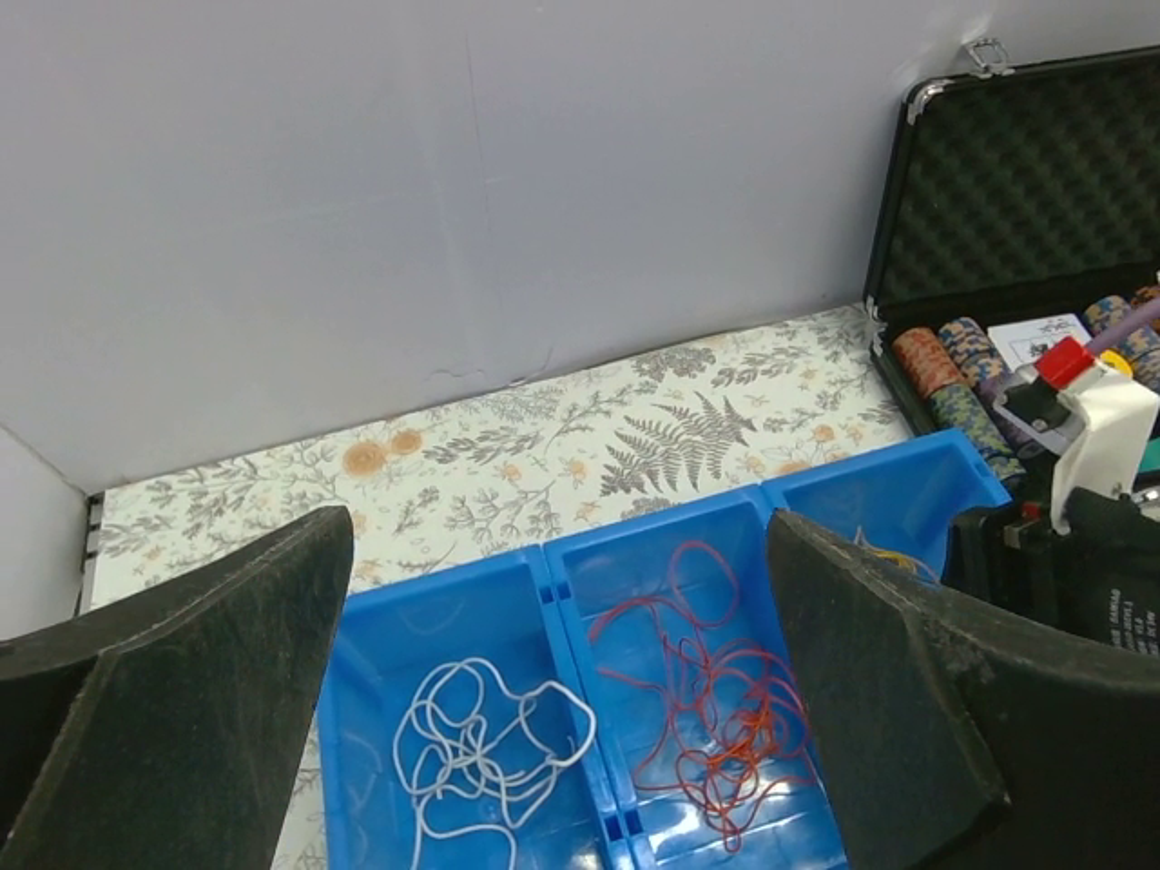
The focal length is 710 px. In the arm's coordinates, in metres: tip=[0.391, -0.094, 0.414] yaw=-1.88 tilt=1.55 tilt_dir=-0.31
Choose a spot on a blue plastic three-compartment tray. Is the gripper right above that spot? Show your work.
Blue plastic three-compartment tray: at (521, 608)
Going straight down, the gripper lands at: (590, 846)
Error right in the image ~ -0.046 m
Error up in the image ~ 0.137 m
Image right, in the arm's axes = (cos(yaw), sin(yaw)) = (cos(-1.88), sin(-1.88)) = (-0.304, -0.953)
Image up, in the arm's axes = (-sin(yaw), cos(yaw)) = (0.953, -0.304)
Move = error right * image right + error up * image up = -0.046 * (-0.304, -0.953) + 0.137 * (0.953, -0.304) = (0.145, 0.002) m
New position = tip + move = (0.391, -0.094) + (0.145, 0.002) = (0.536, -0.092) m
Length of the move = sqrt(0.145**2 + 0.002**2) = 0.145 m
Lined up (within 0.02 m)? 0.145 >= 0.02, so no
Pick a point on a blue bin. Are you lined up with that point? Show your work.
Blue bin: at (899, 493)
Going straight down, the gripper lands at: (590, 846)
Error right in the image ~ 0.231 m
Error up in the image ~ 0.219 m
Image right, in the arm's axes = (cos(yaw), sin(yaw)) = (cos(-1.88), sin(-1.88)) = (-0.304, -0.953)
Image up, in the arm's axes = (-sin(yaw), cos(yaw)) = (0.953, -0.304)
Move = error right * image right + error up * image up = 0.231 * (-0.304, -0.953) + 0.219 * (0.953, -0.304) = (0.138, -0.287) m
New position = tip + move = (0.391, -0.094) + (0.138, -0.287) = (0.529, -0.381) m
Length of the move = sqrt(0.138**2 + (-0.287)**2) = 0.318 m
Lined up (within 0.02 m)? 0.318 >= 0.02, so no
